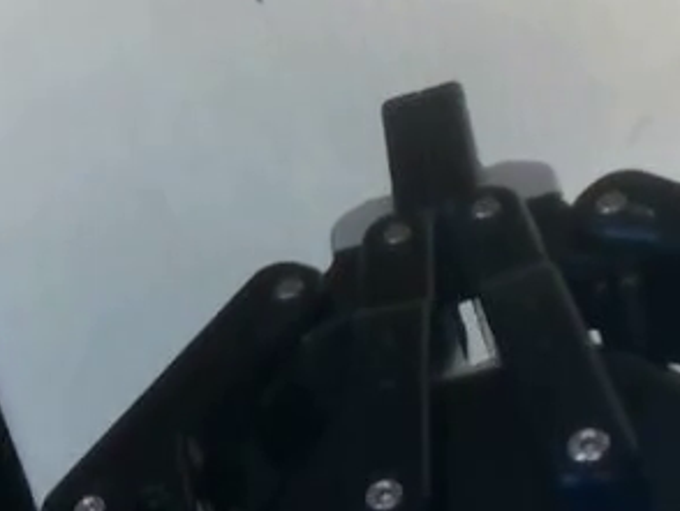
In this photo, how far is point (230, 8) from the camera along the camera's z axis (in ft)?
1.66

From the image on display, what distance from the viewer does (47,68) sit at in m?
0.54

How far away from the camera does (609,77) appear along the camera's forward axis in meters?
0.49

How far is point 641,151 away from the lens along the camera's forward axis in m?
0.50

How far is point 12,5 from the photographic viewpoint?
530mm

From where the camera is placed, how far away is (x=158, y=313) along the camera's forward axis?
1.924ft

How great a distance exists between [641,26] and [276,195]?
0.488 feet

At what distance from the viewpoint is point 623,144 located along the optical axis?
1.628 ft

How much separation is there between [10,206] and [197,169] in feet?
0.29

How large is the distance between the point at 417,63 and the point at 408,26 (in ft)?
0.04

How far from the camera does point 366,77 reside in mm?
508

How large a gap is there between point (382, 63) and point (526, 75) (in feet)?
0.16

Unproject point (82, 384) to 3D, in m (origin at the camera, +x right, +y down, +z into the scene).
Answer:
(-0.115, 0.058, 0.619)

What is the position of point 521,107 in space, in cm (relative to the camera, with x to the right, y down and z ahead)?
(6.3, -5.1, 49.9)

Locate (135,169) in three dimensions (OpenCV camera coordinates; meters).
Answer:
(-0.080, -0.034, 0.553)

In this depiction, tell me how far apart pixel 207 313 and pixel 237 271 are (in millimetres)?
27

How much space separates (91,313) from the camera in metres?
0.60

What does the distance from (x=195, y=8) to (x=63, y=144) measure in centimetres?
8.5
